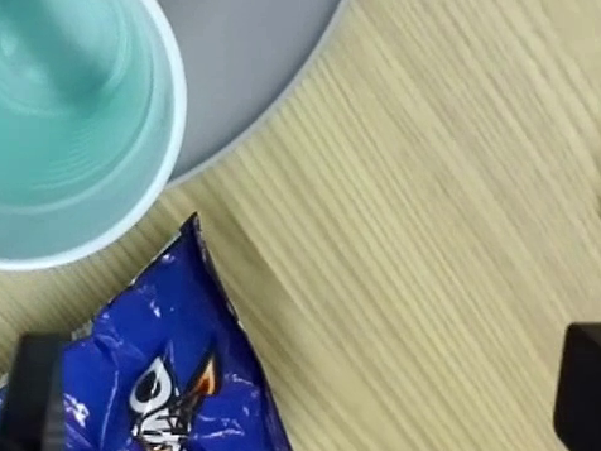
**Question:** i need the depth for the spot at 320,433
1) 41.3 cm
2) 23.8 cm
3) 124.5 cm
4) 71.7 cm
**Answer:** 1

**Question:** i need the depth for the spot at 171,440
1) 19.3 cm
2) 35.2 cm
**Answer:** 2

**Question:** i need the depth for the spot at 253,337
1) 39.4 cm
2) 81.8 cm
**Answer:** 1

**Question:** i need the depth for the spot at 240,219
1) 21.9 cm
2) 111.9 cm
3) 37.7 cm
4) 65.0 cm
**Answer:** 3

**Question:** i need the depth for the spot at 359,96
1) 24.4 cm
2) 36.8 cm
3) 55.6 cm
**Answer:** 2

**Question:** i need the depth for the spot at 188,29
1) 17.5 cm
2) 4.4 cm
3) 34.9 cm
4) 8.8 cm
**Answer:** 3

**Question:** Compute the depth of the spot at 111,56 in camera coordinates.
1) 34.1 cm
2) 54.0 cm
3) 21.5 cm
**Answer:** 1

